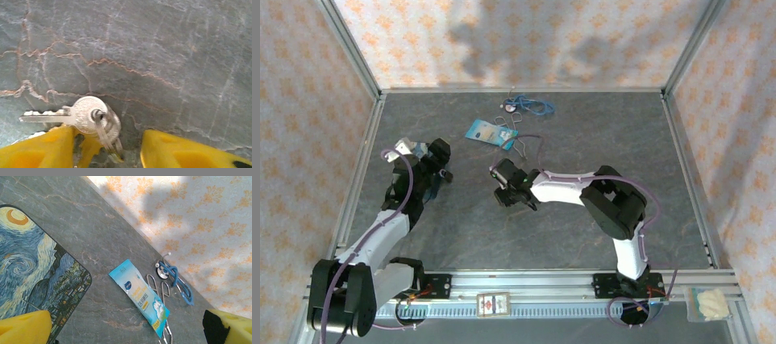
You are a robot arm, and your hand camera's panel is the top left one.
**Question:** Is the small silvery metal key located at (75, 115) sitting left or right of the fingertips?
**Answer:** Left

